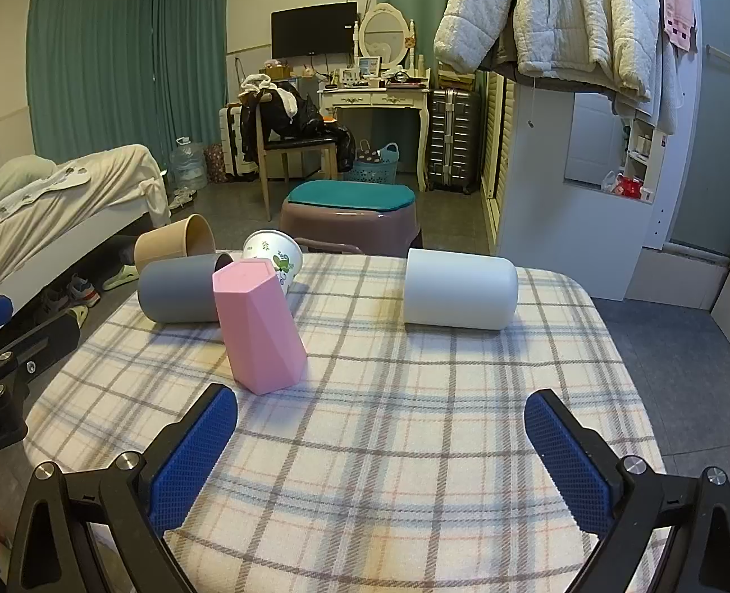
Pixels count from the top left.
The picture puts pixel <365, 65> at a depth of two thousand one hundred seventy millimetres.
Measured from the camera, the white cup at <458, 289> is two hundred ninety-five millimetres away.
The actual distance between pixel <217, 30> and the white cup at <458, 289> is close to three thousand five hundred thirty-nine millimetres.
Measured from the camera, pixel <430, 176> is two thousand two hundred forty-eight millimetres away.
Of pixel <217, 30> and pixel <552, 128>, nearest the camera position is pixel <552, 128>.
